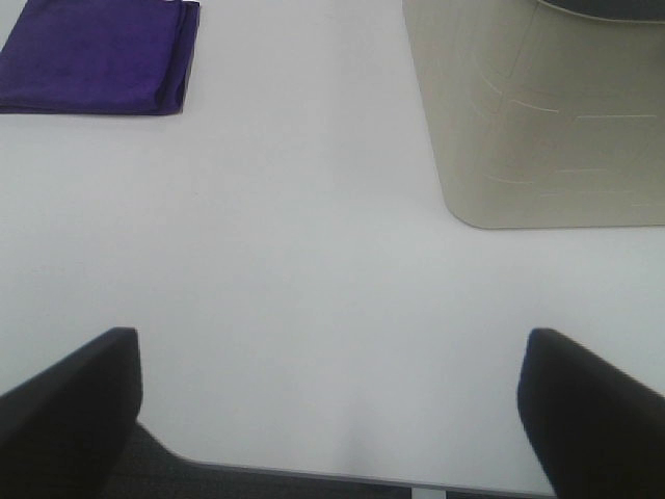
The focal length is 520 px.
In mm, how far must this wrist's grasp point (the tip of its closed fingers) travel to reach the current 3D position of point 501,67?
214

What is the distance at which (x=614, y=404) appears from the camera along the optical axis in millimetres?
88

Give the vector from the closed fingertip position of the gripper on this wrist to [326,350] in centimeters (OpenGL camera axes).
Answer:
(-0.4, -4.8, -22.5)

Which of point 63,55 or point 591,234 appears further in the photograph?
point 63,55

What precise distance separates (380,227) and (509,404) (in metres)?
0.152

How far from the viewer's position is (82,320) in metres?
0.354

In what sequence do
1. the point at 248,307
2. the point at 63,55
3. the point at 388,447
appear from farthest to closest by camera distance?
the point at 63,55 → the point at 248,307 → the point at 388,447

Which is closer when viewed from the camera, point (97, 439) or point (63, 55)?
point (97, 439)

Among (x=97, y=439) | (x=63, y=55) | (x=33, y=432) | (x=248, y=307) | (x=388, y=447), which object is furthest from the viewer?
(x=63, y=55)

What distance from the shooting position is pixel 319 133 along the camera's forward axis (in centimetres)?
45.2

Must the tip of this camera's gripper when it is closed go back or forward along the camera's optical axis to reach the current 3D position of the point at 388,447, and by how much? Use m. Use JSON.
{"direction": "forward", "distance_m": 0.194}

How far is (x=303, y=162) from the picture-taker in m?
0.434

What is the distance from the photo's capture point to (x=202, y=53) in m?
0.504

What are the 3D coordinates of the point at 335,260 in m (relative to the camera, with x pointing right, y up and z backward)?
(0.002, -0.021, -0.384)

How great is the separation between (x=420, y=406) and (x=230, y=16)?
42.3 centimetres

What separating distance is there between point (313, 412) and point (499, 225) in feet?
0.632

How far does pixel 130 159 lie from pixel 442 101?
0.255m

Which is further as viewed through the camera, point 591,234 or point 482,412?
point 591,234

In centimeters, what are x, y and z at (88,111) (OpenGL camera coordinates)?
(-21.0, 10.3, -45.3)

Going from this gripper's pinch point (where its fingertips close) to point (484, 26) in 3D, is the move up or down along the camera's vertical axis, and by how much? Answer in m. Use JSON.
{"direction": "up", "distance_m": 0.139}

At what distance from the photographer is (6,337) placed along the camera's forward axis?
1.136 feet

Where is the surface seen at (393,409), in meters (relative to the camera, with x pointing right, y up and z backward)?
(0.038, -0.111, -0.327)

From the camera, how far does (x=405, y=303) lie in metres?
0.366

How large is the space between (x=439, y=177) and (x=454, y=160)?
0.057 metres

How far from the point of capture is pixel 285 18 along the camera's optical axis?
537mm

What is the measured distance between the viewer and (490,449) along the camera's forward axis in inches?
12.42

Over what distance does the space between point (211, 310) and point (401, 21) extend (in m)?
0.360
